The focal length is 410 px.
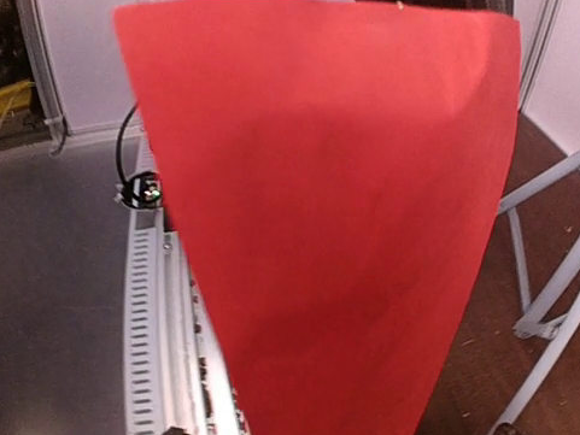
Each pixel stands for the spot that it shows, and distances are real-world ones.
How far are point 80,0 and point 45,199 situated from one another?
1.069 feet

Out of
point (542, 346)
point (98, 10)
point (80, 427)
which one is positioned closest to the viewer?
point (80, 427)

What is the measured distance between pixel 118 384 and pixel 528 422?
0.431 metres

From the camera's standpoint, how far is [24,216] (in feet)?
1.805

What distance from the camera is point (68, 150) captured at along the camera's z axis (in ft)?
2.204

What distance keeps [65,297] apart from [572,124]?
97.4 centimetres

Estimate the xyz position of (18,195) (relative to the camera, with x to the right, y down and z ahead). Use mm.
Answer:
(-456, -40, 585)

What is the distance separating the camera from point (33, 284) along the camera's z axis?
460 mm

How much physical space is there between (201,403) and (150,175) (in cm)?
37.5

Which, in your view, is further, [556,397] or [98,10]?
[98,10]

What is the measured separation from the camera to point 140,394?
0.368m

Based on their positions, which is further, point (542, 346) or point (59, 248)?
point (59, 248)

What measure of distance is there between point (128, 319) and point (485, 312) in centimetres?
42.0

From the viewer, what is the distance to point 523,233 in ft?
1.793

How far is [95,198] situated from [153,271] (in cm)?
18.7

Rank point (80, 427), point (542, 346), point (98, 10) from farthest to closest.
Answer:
point (98, 10), point (542, 346), point (80, 427)

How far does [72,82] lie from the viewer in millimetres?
643

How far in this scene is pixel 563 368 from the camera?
38.3 cm

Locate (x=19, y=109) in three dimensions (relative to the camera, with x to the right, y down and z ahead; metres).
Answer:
(-0.616, -0.247, 0.771)

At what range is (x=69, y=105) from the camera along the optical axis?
669 millimetres

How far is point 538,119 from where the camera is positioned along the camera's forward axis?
82.6 centimetres

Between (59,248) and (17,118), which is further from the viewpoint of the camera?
(17,118)

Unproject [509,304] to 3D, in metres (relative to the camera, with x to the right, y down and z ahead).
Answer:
(0.274, 0.108, 0.454)
